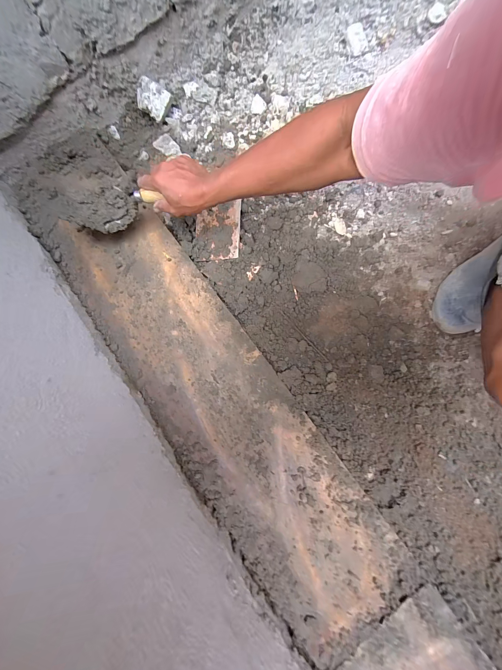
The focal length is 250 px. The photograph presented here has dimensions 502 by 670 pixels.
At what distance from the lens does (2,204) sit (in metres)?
0.546

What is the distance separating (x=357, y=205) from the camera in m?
0.577

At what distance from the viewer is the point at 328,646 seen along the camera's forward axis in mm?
423

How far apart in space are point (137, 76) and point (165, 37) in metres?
0.116

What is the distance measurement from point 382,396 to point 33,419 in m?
0.567

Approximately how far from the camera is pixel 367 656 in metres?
0.421

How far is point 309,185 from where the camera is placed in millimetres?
377

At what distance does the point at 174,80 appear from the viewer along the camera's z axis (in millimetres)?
712

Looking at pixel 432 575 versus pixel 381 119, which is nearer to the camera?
pixel 381 119

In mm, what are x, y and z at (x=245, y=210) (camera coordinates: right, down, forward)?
(-14, -306, 604)

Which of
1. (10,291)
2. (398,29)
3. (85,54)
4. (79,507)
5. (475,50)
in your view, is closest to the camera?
(475,50)

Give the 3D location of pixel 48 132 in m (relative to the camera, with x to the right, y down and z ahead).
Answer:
(-0.532, -0.530, 0.645)

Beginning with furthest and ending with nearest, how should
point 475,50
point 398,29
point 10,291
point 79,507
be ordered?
point 398,29 → point 10,291 → point 79,507 → point 475,50

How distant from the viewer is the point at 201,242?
579mm

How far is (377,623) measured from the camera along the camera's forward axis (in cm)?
43.1

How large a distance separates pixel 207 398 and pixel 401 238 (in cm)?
56.1

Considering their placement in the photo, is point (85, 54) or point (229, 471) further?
point (85, 54)

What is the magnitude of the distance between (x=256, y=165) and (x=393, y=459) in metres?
0.596

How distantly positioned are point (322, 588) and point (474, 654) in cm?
27.0

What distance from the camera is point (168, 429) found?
494 mm

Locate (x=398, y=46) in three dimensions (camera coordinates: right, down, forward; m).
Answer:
(0.396, -0.775, 0.660)

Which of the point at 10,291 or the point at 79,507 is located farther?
the point at 10,291

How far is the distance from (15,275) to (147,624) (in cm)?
51.0
